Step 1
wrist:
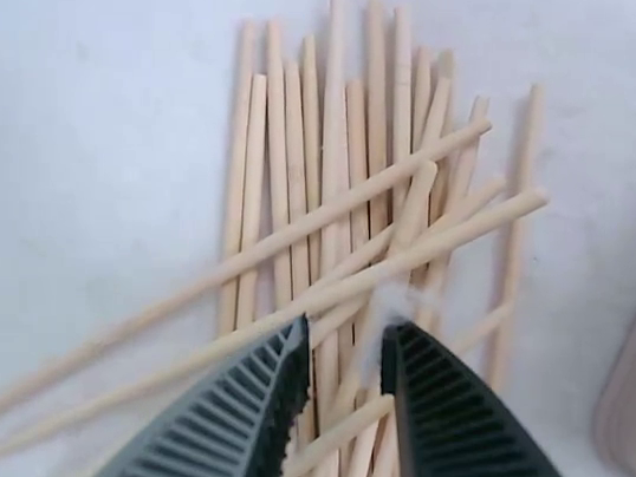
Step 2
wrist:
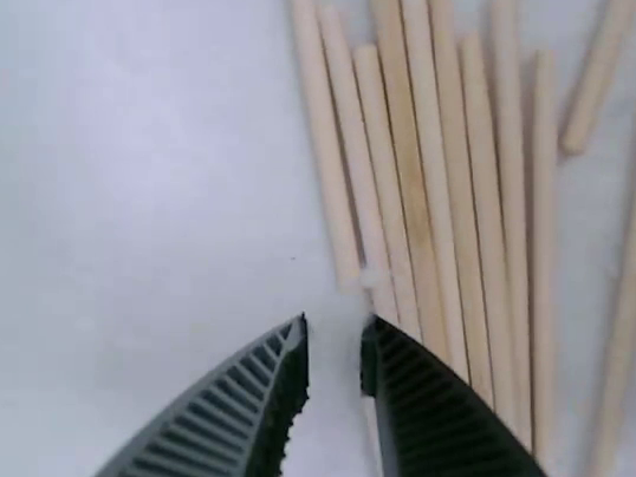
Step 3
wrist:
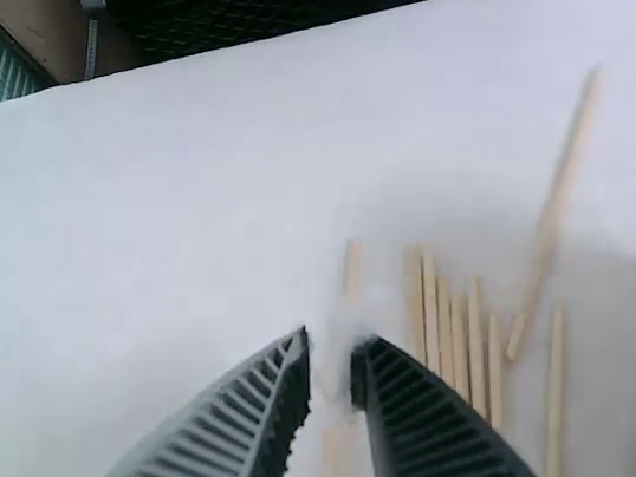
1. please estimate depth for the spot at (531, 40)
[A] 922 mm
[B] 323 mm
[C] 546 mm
B
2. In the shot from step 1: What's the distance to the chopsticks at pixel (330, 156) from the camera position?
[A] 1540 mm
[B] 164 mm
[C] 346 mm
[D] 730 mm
B
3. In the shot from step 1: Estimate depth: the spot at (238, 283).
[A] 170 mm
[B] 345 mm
A
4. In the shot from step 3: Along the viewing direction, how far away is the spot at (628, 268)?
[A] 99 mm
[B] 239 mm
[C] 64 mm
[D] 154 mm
B
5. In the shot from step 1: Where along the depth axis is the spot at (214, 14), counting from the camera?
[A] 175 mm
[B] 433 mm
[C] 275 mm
A
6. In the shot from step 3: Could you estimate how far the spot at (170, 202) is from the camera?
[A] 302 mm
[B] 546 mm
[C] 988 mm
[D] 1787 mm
A
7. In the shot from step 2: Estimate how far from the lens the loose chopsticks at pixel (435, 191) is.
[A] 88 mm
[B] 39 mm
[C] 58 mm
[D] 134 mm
D
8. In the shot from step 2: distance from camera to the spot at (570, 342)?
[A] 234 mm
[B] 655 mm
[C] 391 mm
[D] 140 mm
D
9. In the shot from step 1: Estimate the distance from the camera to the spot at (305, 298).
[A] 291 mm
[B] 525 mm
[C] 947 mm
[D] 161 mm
D
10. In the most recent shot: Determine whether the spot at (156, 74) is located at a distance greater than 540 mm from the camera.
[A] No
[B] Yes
A
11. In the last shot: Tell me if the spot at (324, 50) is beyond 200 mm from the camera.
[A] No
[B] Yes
B
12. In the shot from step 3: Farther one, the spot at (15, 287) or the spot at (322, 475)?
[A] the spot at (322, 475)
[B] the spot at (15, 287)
B
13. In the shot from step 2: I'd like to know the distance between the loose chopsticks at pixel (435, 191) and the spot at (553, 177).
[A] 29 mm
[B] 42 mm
A
